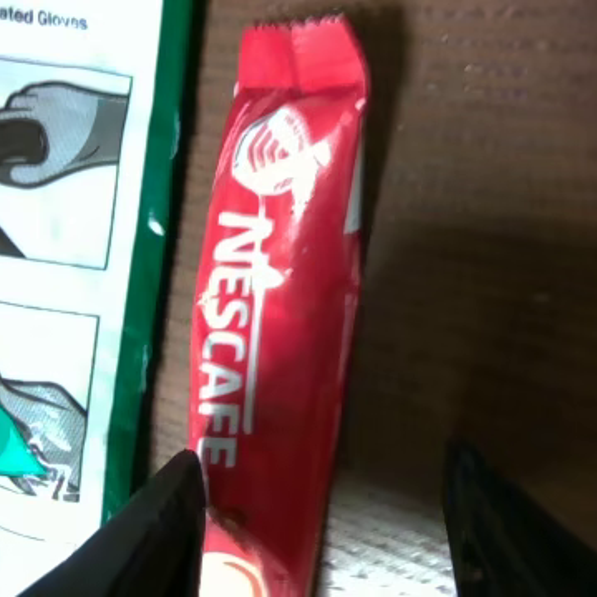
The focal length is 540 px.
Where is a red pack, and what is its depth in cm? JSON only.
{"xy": [279, 256], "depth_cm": 9.3}
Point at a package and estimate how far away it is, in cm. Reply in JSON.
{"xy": [14, 131], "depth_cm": 10.6}
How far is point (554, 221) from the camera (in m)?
0.089
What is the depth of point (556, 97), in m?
0.087
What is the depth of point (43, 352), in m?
0.107
